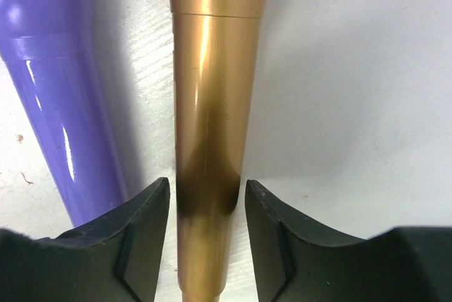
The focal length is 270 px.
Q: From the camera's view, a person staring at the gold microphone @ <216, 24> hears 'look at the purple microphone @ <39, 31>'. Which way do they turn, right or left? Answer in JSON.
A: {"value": "left"}
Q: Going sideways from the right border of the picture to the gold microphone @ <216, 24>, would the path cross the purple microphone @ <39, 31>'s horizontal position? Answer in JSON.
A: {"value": "no"}
